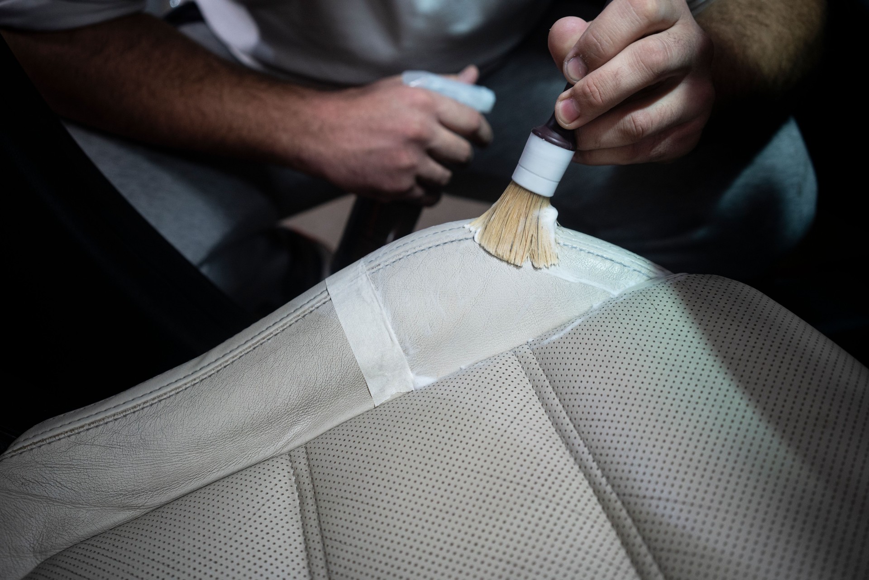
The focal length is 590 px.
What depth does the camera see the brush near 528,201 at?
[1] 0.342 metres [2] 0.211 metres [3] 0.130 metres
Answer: 1
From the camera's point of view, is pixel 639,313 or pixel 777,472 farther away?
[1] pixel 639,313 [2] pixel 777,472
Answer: 1
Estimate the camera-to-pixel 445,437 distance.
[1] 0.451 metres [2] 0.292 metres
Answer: 2
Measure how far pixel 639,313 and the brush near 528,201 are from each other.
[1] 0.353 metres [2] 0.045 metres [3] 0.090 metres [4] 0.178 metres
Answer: 3
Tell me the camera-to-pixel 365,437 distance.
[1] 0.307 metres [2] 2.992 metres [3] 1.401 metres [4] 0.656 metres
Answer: 1
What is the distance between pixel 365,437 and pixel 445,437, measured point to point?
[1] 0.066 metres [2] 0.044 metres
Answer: 2
